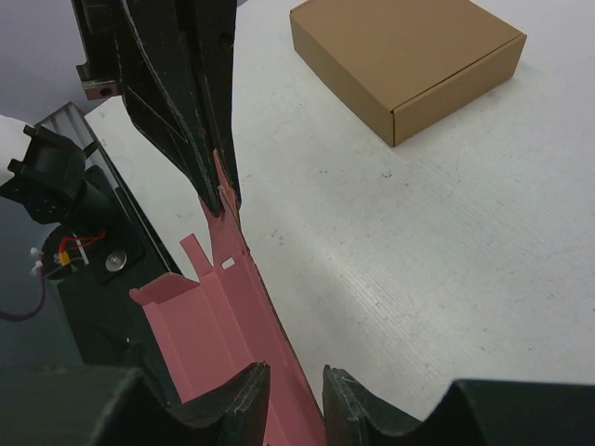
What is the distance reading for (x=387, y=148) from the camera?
1.312 feet

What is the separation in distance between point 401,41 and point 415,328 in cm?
29.2

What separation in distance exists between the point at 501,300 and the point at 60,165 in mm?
449

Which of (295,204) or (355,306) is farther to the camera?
(295,204)

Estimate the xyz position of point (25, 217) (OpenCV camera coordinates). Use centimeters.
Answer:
(-36.9, -0.5, 49.4)

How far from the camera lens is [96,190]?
0.424m

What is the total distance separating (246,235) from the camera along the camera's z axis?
0.408m

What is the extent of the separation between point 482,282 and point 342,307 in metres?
0.132

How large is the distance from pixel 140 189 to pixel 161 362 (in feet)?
0.698

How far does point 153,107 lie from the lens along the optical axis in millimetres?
172

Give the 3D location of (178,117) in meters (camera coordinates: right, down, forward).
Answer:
(-0.052, -0.046, 0.162)

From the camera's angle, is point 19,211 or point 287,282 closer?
point 287,282

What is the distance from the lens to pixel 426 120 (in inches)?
15.13

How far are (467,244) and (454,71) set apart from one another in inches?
6.73

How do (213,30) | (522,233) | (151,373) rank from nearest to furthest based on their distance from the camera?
1. (213,30)
2. (522,233)
3. (151,373)

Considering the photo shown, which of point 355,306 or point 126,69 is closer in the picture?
point 126,69

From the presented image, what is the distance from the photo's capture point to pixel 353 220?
1.261ft

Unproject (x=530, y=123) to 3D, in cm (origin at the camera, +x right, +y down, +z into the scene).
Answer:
(24.1, -10.1, 37.1)

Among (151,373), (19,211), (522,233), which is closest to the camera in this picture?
(522,233)

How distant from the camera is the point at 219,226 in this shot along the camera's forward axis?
18.9cm

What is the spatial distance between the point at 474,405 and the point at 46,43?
2.012 ft

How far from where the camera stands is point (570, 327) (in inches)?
12.23

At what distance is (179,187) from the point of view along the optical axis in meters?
0.448
